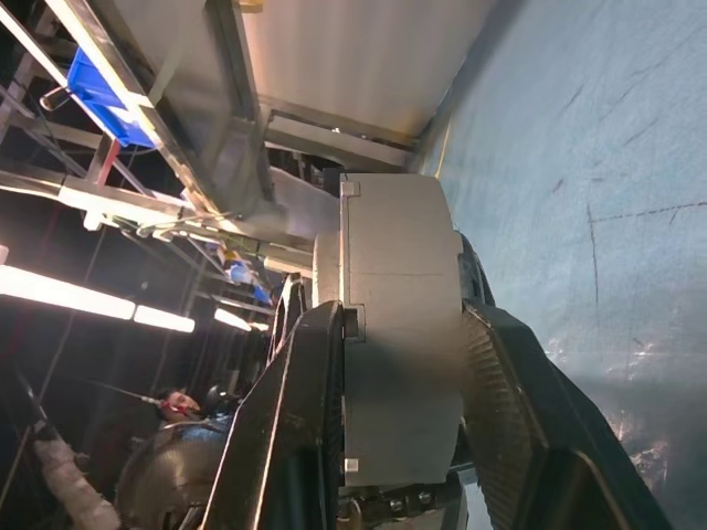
Determine whether the point at <252, 239> is positioned farther from the camera than the point at <149, 60>. Answer yes or no.
Yes.
Compute the norm of the vector from the point at <252, 239> to the point at <397, 491>.
~92.4 cm.
How far from the camera would you say the point at <546, 369> is?
~7.0 cm.
From where this photo was taken, how far away is the point at <272, 226>?
~101.5 cm.
Find the depth of the point at <251, 197>.
~100.5 cm.
Would you say the point at <397, 491> or the point at <523, 94> is farther from the camera?
The point at <523, 94>.
